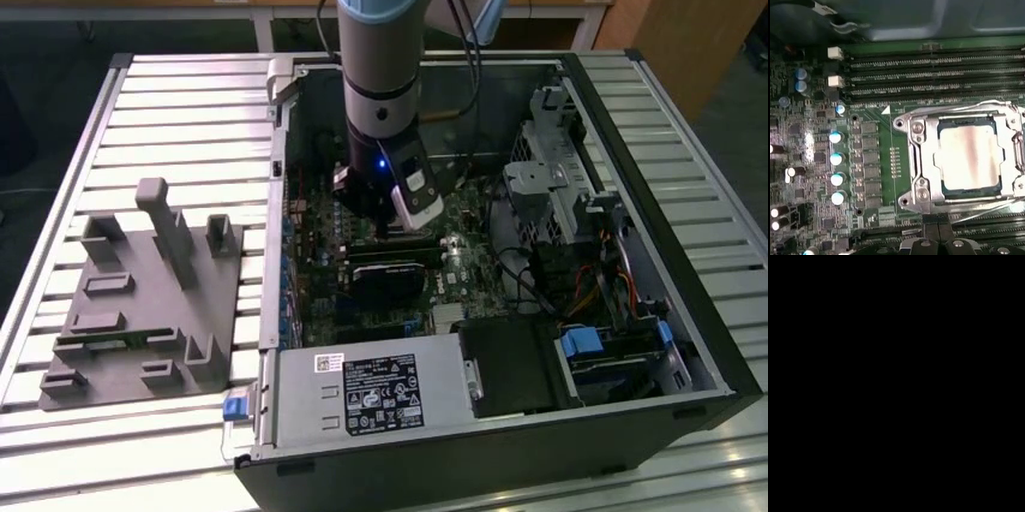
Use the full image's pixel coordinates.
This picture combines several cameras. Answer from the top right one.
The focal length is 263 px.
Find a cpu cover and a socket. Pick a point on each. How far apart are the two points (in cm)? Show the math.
Cpu cover: at (920, 161), depth ≈ 18.3 cm
Socket: at (948, 109), depth ≈ 18.9 cm
Offset across the image ≈ 4.1 cm
Depth offset = 18.9 - 18.3 = 0.6 cm
Distance = √(offset across the image² + depth offset²) = √(4.1² + 0.6²) = 4.1 cm
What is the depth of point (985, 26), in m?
0.191
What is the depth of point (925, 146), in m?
0.184
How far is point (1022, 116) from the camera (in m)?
0.195
